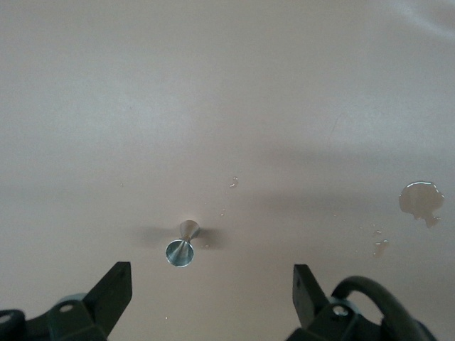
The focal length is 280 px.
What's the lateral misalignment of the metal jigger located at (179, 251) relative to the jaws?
3.0 in left
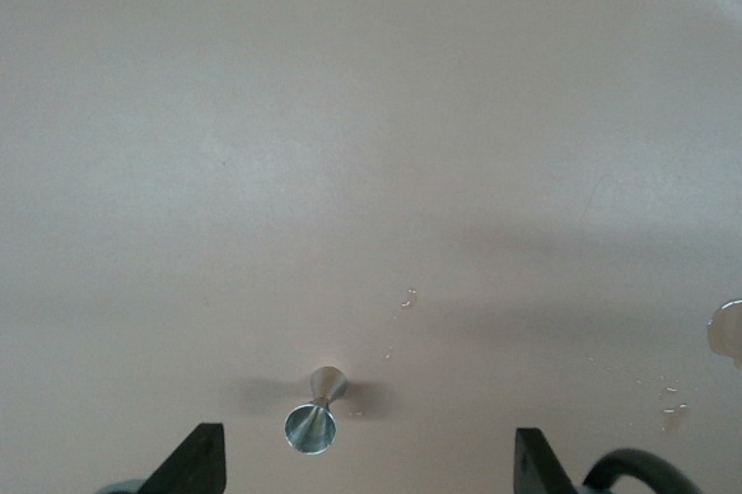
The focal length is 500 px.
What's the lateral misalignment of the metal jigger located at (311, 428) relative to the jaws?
3.0 in left
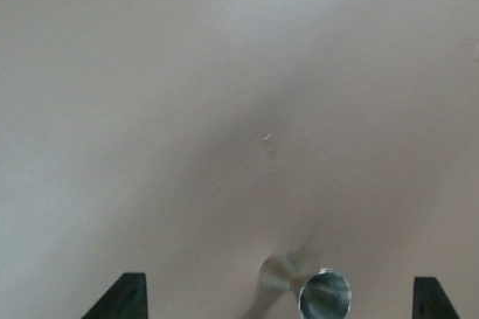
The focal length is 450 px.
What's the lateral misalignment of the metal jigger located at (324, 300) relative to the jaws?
0.9 in right
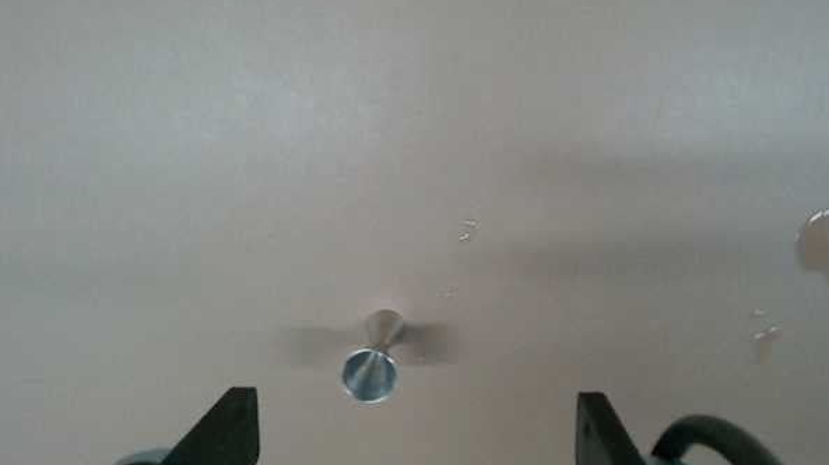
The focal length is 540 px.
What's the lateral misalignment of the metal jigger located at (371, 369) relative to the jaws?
2.4 in left
